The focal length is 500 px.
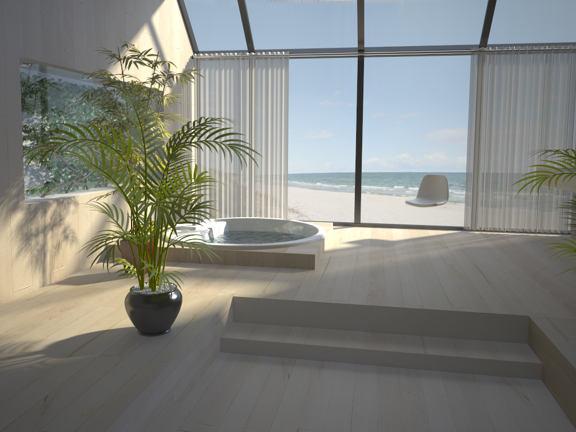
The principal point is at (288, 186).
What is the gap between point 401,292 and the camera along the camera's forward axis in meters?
3.42

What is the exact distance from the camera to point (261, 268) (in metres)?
4.05

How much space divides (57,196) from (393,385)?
8.85 ft

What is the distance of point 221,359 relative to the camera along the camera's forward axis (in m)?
2.94

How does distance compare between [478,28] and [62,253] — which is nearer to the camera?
[62,253]

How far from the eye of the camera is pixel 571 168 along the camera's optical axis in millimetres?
5084

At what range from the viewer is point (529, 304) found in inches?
125

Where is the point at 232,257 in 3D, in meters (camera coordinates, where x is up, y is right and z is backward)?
(-0.59, -0.46, -4.12)

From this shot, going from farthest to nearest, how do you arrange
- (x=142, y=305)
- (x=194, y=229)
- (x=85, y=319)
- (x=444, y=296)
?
1. (x=194, y=229)
2. (x=444, y=296)
3. (x=85, y=319)
4. (x=142, y=305)

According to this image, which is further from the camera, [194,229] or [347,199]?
[347,199]

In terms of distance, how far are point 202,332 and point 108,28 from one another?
2.85 metres

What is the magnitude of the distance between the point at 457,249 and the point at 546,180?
1.28 meters

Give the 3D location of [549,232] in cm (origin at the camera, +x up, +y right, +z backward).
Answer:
(-52, 294, -560)

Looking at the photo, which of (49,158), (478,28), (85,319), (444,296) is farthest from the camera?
(478,28)

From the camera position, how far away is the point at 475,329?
303cm

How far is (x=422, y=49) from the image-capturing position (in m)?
5.79

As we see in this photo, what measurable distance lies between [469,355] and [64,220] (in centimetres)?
293

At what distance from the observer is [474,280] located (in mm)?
3724

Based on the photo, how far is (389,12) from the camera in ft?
51.4

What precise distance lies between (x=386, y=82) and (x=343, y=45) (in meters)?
1.81

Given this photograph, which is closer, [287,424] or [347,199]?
[287,424]

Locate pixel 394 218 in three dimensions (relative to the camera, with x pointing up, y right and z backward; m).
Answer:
(-1.05, 3.44, -16.17)

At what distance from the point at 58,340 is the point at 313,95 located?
14159 mm
